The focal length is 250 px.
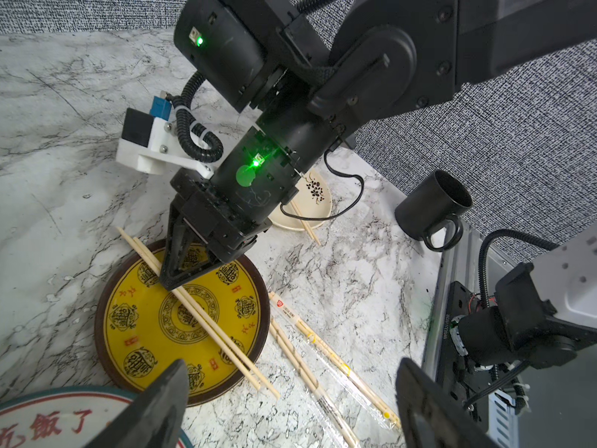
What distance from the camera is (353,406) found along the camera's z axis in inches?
10.07

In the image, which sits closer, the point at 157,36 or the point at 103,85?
the point at 103,85

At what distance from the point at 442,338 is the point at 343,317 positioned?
154mm

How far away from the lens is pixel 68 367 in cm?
17.8

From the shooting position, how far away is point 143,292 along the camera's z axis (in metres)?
0.22

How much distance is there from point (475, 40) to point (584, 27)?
4.4 centimetres

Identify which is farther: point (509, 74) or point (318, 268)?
point (509, 74)

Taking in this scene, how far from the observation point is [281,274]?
302mm

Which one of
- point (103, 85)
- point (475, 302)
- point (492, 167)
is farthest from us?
point (492, 167)

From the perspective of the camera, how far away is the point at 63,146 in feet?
0.88

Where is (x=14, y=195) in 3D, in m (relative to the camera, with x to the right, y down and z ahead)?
(-0.263, -0.025, 0.221)

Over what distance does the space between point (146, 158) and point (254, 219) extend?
3.41 inches

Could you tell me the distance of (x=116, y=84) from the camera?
0.35 m

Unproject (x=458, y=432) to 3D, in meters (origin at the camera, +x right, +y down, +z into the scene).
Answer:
(0.038, 0.047, 0.061)

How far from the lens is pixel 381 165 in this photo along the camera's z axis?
0.61m

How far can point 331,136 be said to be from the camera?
173 millimetres

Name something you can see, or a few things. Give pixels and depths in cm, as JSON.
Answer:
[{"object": "table", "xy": [18, 135], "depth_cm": 25.2}]

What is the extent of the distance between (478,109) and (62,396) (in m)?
0.66
